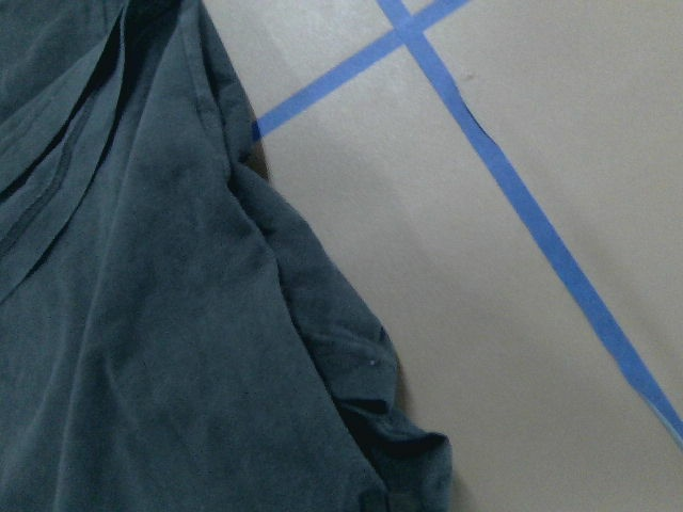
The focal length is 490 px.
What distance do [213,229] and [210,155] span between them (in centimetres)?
3.6

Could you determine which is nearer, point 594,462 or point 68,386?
point 594,462

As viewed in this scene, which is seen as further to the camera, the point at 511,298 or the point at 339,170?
the point at 339,170

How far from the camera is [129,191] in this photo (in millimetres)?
229

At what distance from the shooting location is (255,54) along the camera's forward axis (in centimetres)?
25.6

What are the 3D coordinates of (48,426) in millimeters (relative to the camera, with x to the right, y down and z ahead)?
(-142, 83, 237)

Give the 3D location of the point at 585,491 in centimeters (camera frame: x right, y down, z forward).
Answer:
(10.2, 9.9, 20.6)

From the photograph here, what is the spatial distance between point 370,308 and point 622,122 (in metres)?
0.139

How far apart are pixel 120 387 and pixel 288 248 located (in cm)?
9.9

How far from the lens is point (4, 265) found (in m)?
0.261

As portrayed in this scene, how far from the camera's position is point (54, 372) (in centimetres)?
24.2

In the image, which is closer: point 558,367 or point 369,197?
point 558,367

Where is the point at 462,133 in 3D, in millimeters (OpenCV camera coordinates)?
(56, -56, 230)

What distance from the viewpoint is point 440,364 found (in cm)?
22.2

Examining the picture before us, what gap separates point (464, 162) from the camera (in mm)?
229

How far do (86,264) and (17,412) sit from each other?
0.085 m

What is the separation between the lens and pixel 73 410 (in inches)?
8.82

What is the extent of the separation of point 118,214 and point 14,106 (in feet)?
0.350

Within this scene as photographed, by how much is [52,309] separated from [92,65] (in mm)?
128

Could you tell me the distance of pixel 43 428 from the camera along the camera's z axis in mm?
238

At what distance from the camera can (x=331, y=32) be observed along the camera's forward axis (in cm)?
24.9
